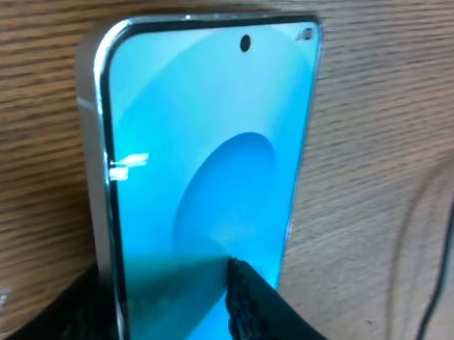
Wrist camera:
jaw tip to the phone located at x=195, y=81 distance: 5 cm
